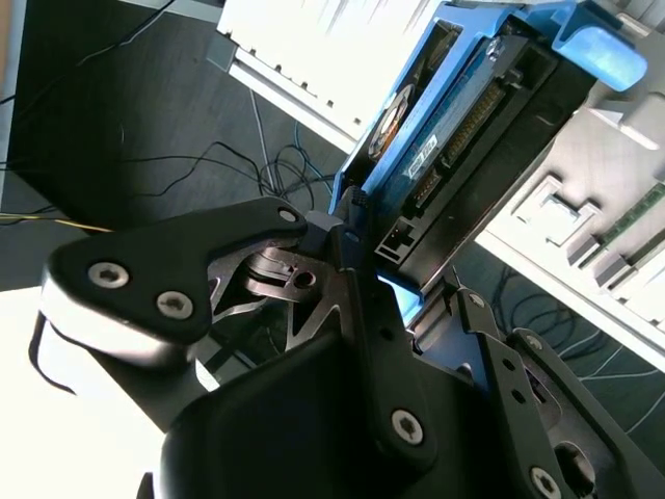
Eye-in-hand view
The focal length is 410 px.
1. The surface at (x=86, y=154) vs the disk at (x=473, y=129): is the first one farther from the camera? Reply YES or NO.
YES
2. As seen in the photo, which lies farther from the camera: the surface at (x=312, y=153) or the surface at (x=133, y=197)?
the surface at (x=133, y=197)
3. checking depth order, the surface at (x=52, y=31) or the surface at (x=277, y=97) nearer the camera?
the surface at (x=277, y=97)
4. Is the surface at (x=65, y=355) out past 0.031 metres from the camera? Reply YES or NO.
YES
